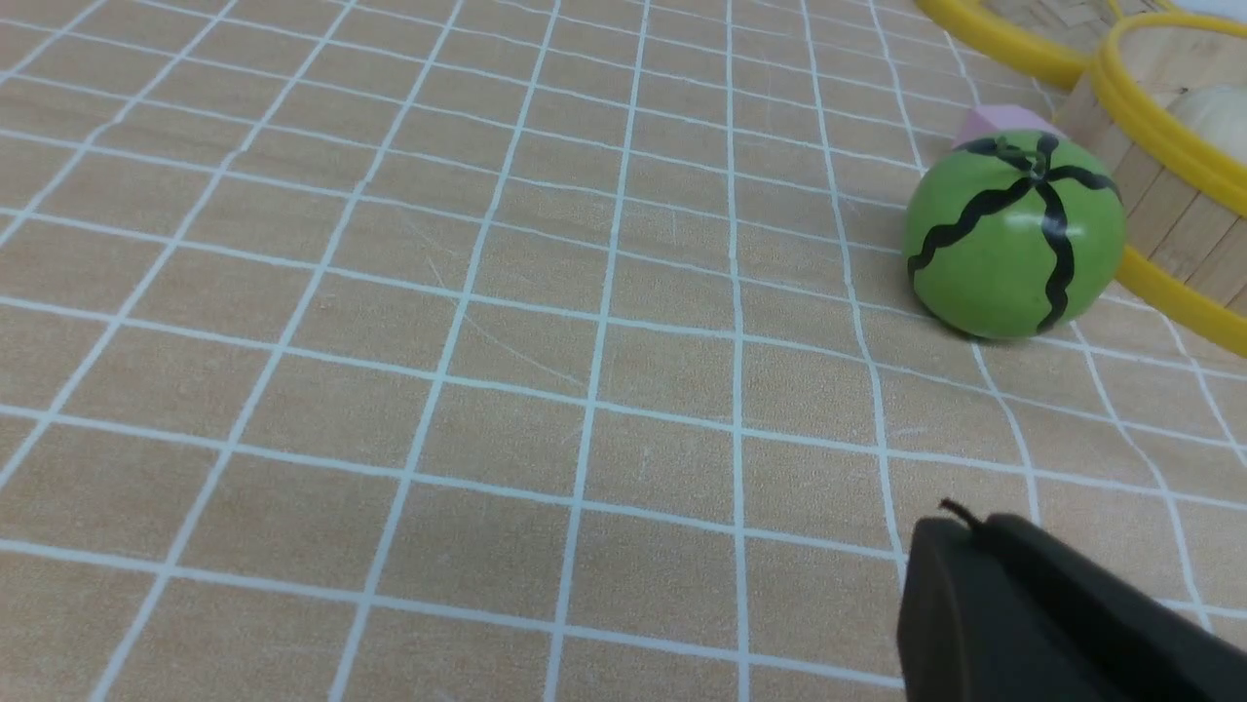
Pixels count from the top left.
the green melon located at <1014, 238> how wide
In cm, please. 7.2 centimetres.
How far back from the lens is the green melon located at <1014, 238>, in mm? 292 millimetres.
